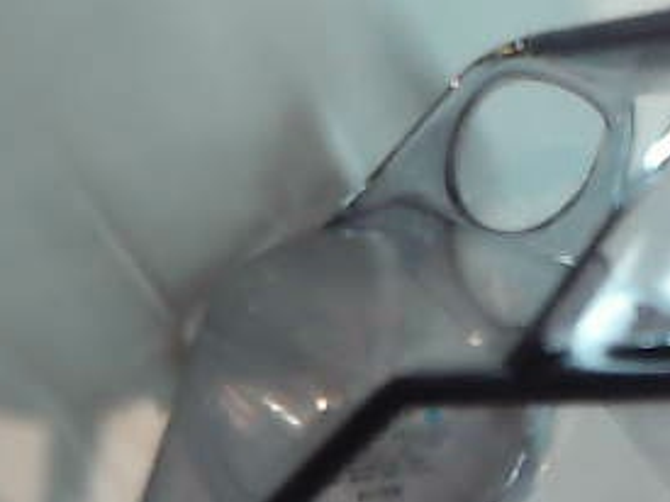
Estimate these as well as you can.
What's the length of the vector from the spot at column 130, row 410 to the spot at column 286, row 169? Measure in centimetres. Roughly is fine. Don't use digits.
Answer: five centimetres
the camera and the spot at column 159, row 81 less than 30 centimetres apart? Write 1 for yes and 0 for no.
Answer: 1
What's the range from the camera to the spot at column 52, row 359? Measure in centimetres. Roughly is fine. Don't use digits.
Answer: eighteen centimetres
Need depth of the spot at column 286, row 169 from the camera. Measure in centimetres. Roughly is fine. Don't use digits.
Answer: eighteen centimetres
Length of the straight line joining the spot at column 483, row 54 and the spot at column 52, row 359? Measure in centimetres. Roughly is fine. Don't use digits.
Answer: nine centimetres
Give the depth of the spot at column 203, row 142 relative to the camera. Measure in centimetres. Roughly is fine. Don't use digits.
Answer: eighteen centimetres
